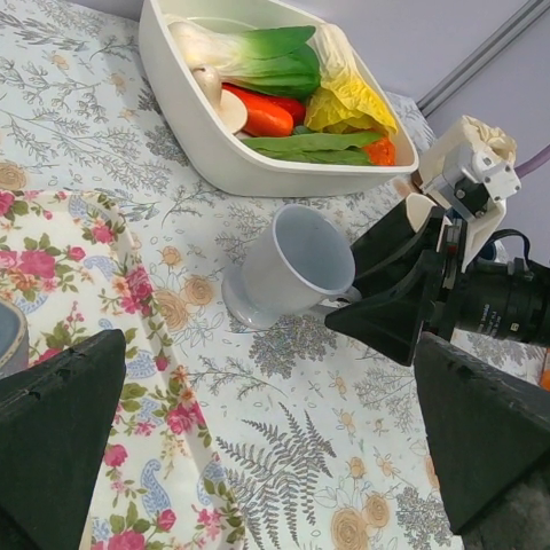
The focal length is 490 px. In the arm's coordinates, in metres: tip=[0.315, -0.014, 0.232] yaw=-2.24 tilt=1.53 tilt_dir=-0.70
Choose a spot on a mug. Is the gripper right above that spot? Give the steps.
Mug: at (265, 281)
Spot straight below the gripper: (66, 494)
Error right in the picture ≈ 0.101 m
Error up in the picture ≈ 0.165 m
Picture right, in the arm's axes = (cos(yaw), sin(yaw)) = (cos(-2.24), sin(-2.24)) = (-0.620, -0.784)
Picture up, in the arm's axes = (-sin(yaw), cos(yaw)) = (0.784, -0.620)
Move = error right × picture right + error up × picture up = 0.101 × (-0.620, -0.784) + 0.165 × (0.784, -0.620) = (0.067, -0.181) m
Goal = tip + move = (0.315, -0.014) + (0.067, -0.181) = (0.382, -0.195) m
Length of the move = √(0.067² + (-0.181)²) = 0.193 m
Lined up (within 0.02 m)? 0.193 ≥ 0.02, so no
